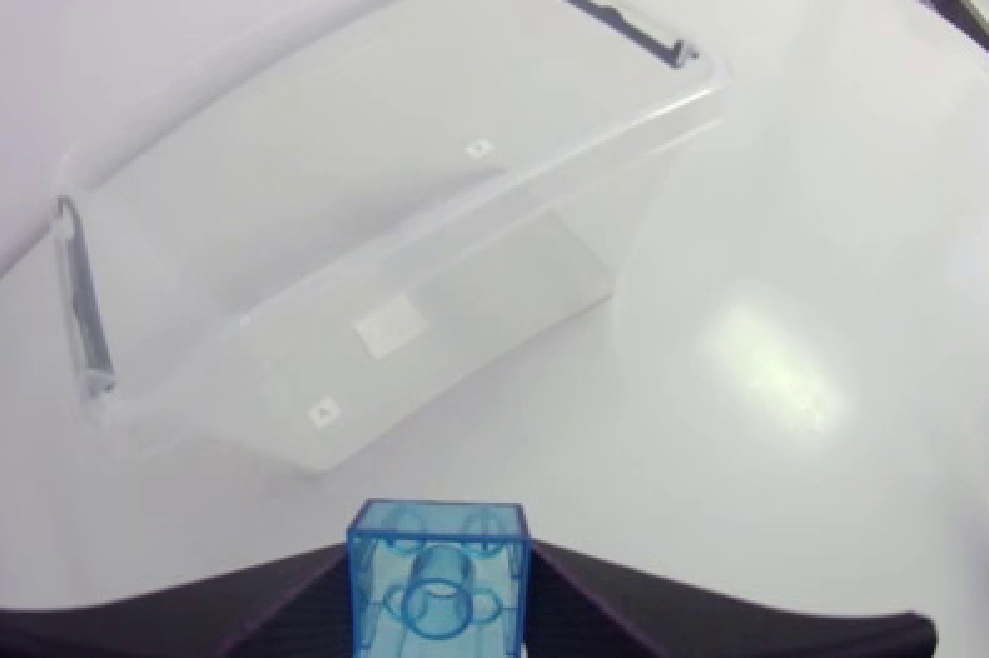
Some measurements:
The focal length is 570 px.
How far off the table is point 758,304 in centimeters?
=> about 0.0 cm
